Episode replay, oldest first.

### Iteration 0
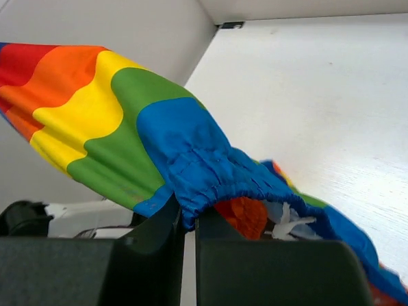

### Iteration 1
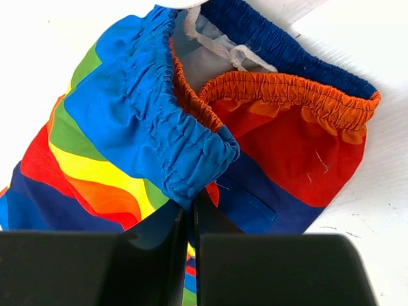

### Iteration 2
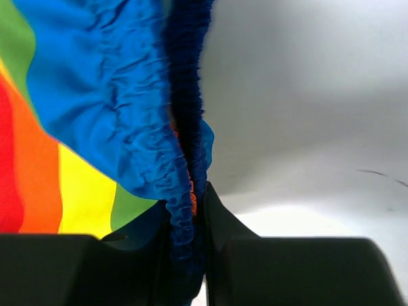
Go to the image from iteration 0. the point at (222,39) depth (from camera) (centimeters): 102
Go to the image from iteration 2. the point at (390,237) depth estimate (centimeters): 21
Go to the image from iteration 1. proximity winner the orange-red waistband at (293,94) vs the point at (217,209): point at (217,209)
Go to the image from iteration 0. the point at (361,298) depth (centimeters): 3
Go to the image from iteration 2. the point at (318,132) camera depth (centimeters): 19
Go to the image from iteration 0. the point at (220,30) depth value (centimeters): 105
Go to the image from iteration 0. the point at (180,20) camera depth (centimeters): 100
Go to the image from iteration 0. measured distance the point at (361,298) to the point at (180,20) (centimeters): 110
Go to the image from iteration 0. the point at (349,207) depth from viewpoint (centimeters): 55
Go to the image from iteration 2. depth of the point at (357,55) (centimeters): 15
